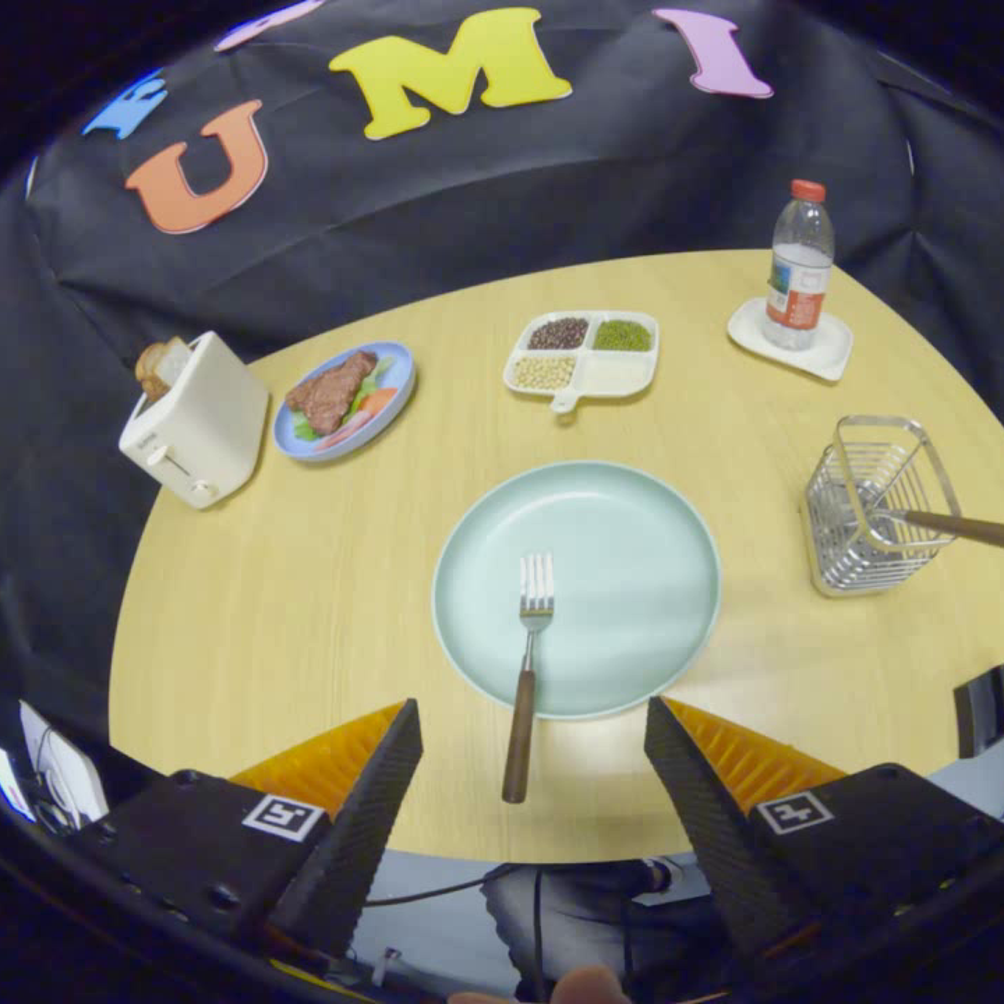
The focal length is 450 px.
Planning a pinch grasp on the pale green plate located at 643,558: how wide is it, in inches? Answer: about 8 in
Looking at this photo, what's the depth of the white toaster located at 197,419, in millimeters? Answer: about 369 mm
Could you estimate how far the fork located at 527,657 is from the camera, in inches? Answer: about 11 in
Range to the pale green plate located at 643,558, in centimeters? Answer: about 31 cm
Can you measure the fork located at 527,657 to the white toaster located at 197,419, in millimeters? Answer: about 439 mm
